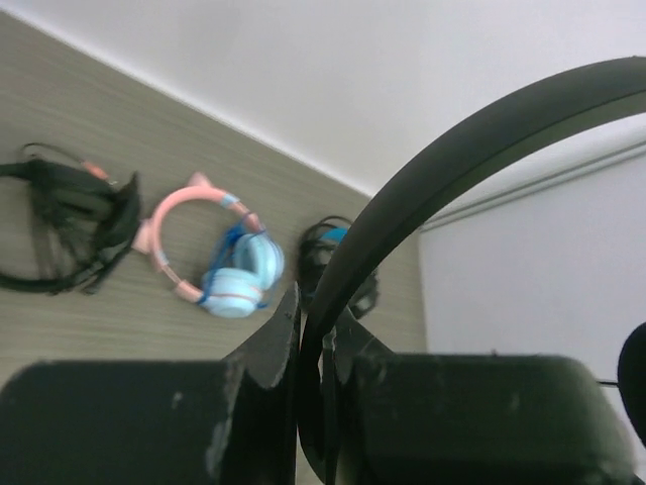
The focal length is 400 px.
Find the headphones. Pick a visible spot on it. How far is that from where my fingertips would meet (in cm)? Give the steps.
Where the fingertips would meet: at (315, 293), depth ~ 14.9 cm
Headphones: at (232, 292), depth ~ 54.6 cm
Ahead = object depth - fingertip depth = 54.6 - 14.9 = 39.7 cm
Right of the fingertips ~ -12.2 cm
Down from the fingertips ~ 4.8 cm
Total distance = sqrt(ahead**2 + right**2 + down**2) = sqrt(39.7**2 + (-12.2)**2 + 4.8**2) = 41.8 cm
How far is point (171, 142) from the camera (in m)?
0.627
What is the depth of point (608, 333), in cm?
73.6
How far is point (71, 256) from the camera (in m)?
0.476
